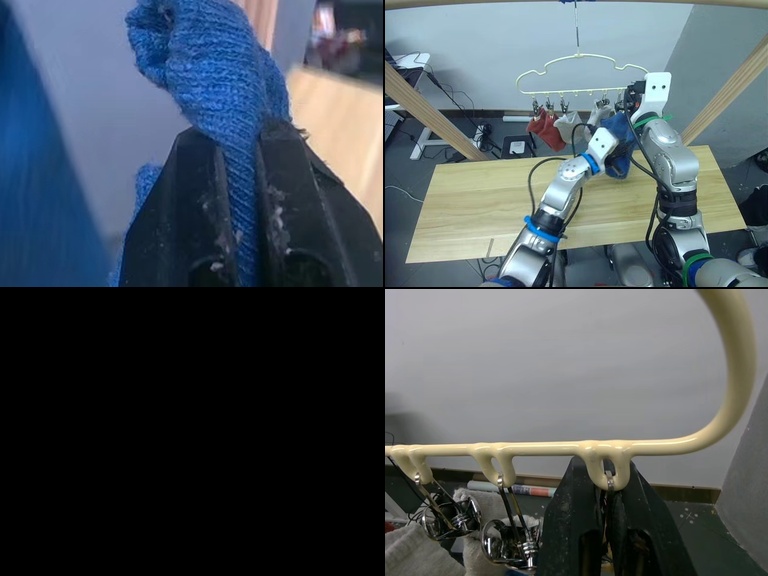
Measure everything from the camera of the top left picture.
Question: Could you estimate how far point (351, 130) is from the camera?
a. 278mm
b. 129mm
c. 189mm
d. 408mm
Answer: d. 408mm

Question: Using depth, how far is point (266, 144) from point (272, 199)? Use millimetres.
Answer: 14mm

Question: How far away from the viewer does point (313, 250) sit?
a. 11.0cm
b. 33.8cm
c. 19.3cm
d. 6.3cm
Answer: d. 6.3cm

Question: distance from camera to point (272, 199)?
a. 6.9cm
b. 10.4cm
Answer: a. 6.9cm

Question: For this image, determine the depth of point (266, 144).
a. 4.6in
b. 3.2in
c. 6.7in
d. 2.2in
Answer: b. 3.2in

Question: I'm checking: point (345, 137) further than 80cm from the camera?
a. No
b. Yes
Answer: a. No

